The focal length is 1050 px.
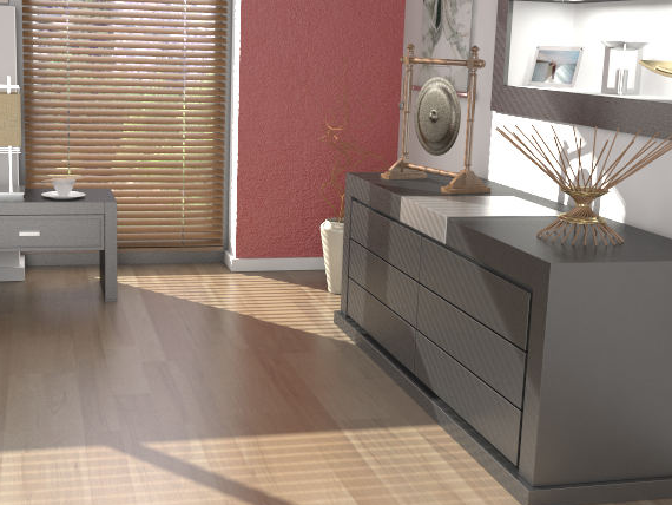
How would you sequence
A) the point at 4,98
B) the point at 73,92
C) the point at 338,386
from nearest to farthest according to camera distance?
the point at 338,386, the point at 4,98, the point at 73,92

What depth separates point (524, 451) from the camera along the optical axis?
2593 millimetres

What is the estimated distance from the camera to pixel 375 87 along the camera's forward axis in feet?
16.6

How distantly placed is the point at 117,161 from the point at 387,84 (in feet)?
4.45

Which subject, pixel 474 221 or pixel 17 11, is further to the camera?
pixel 17 11

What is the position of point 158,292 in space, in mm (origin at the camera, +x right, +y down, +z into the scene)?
(-778, 173, 4564)

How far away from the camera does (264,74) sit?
4.90m

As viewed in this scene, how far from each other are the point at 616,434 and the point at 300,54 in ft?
9.33

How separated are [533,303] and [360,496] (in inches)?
25.0

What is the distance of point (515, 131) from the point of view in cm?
388

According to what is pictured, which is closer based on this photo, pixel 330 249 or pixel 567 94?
pixel 567 94

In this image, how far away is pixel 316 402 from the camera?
10.6 feet

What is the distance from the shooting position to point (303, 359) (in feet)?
12.1

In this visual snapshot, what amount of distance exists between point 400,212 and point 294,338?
0.76m

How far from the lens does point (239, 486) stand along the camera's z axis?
2.60 metres

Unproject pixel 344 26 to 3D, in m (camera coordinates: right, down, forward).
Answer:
(0.04, -1.07, 4.95)

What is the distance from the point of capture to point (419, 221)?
10.7ft

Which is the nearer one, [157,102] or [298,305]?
[298,305]

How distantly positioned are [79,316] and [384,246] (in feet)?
4.31

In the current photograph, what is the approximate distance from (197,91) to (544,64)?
72.3 inches

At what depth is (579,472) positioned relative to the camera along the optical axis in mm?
2578

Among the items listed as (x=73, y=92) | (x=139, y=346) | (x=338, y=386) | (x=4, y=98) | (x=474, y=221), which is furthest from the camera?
(x=73, y=92)

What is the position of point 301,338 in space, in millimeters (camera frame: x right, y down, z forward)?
(-132, 322, 3938)
